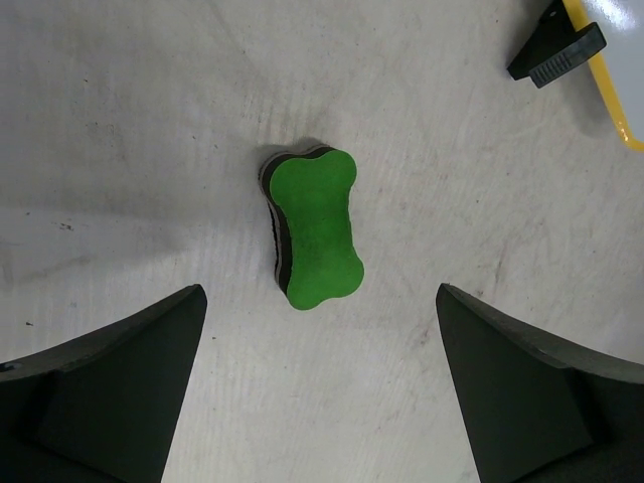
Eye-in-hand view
Question: distance camera the eraser @ (314, 228)
In m, please.
Answer: Approx. 0.170 metres.

